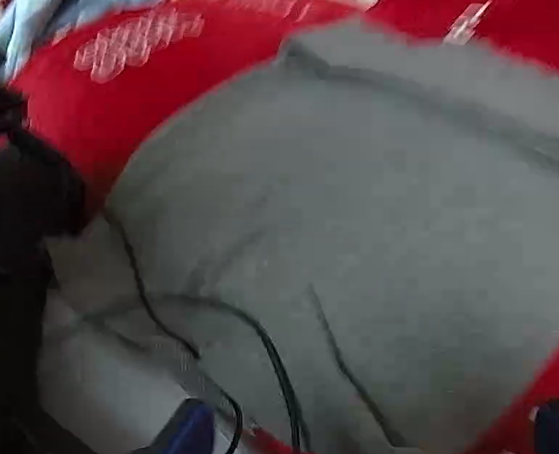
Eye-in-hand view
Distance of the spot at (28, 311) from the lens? I'd estimate 30.1 cm.
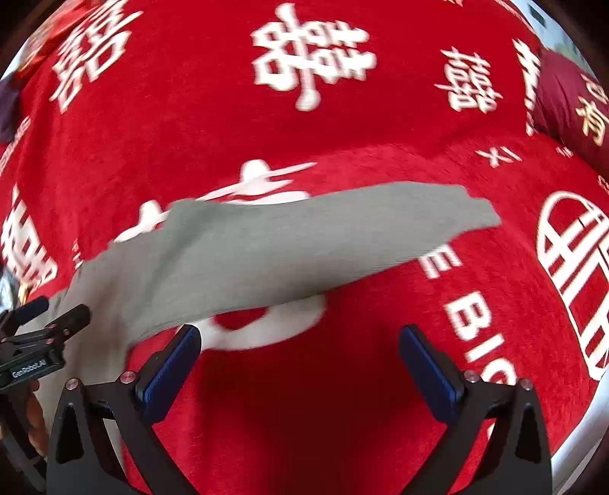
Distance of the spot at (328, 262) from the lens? I'd estimate 18.8 cm.
